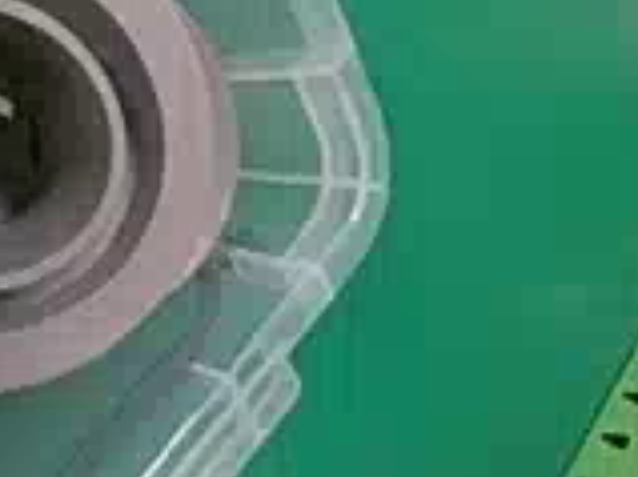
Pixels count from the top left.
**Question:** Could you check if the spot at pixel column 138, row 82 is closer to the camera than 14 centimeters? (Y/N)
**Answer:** N.

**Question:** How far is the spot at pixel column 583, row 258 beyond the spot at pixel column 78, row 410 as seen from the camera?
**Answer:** ~39.9 centimeters.

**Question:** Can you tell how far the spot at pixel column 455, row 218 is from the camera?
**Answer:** ~55.3 centimeters.

